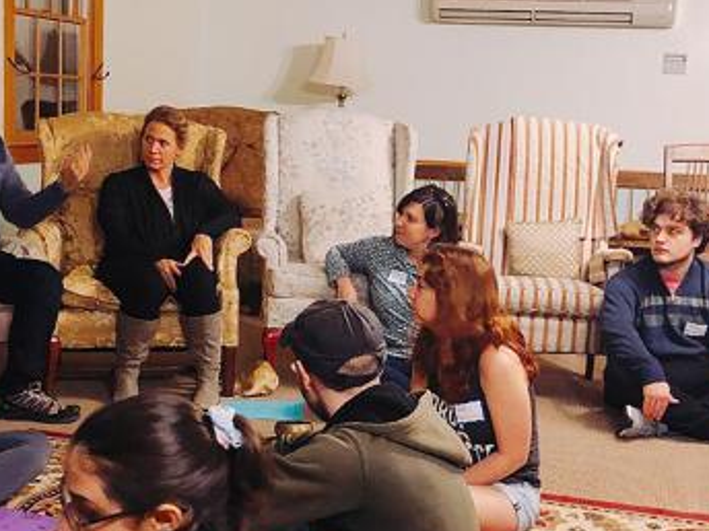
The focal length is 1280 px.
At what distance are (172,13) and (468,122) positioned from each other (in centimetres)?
190

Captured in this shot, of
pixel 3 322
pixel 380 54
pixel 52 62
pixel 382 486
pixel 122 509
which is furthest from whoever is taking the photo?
pixel 380 54

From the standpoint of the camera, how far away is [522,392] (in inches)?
116

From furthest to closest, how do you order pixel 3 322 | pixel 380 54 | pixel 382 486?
pixel 380 54 > pixel 3 322 > pixel 382 486

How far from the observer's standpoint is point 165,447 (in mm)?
1429

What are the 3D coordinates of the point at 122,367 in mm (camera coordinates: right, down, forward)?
(-832, 367, 4566)

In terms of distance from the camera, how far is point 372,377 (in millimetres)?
2170

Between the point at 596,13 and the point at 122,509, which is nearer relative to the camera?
the point at 122,509

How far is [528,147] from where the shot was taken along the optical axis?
226 inches

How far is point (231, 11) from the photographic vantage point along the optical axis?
8.10 m

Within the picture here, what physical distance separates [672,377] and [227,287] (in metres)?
1.64

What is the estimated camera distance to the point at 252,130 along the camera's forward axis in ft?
22.5

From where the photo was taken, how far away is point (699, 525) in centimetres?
343

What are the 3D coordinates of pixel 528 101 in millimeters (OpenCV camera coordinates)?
(1034, -967, 7696)

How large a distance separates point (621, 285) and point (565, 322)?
0.51m

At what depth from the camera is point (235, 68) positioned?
8.12 meters

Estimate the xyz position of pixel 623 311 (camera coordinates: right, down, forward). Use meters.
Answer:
(0.95, 0.17, 4.52)

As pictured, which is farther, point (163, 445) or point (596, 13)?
point (596, 13)

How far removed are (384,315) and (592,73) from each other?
3.77 meters

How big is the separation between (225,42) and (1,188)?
3.78 meters

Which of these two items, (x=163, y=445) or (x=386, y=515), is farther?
(x=386, y=515)

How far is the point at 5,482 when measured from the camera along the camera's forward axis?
3230mm

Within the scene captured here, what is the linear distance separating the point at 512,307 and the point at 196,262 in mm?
1287
